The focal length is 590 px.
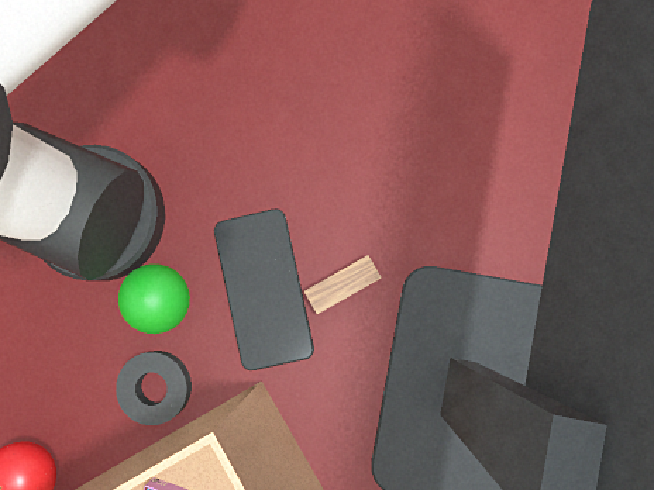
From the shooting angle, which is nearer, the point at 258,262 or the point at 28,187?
the point at 28,187

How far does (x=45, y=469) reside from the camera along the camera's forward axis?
0.528m

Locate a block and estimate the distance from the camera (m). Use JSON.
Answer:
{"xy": [343, 285], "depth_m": 0.552}

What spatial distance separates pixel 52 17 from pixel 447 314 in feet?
1.339

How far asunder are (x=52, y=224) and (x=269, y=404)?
253mm

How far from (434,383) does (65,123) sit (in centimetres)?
45.5

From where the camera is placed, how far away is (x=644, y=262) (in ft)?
0.941

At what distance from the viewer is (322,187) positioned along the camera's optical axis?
1.918 ft

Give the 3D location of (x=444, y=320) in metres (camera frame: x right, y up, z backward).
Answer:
(0.111, -0.072, -0.560)

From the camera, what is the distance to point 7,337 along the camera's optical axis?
1.899 feet

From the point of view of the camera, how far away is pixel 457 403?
19.37 inches

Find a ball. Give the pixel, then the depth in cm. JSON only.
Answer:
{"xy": [154, 299], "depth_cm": 51.3}

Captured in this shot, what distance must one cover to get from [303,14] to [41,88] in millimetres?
283

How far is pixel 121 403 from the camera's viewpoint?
55.1 cm

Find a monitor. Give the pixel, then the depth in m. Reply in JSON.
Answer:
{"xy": [601, 324], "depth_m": 0.319}

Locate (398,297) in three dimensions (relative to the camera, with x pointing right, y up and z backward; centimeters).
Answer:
(6.9, -5.2, -57.3)

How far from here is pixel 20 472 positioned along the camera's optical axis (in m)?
0.511

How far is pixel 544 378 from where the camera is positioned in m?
0.383
